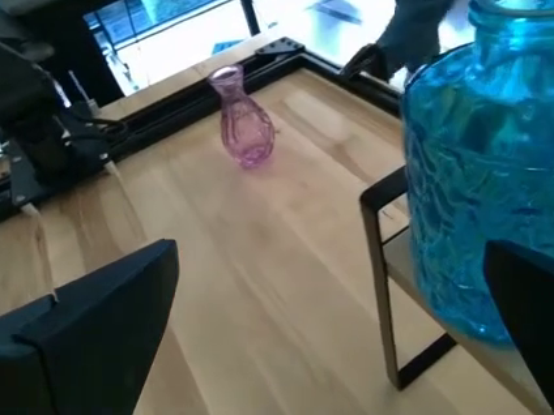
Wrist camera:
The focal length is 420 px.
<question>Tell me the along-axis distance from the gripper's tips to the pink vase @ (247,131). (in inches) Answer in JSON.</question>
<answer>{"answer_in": 14.0}</answer>
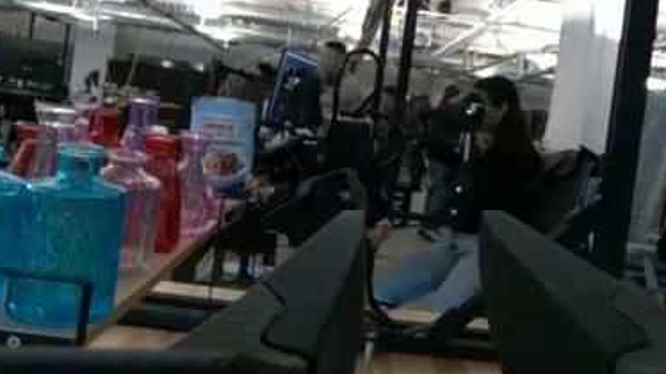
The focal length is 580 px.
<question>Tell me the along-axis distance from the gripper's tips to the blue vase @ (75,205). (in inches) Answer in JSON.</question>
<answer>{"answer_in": 8.4}</answer>
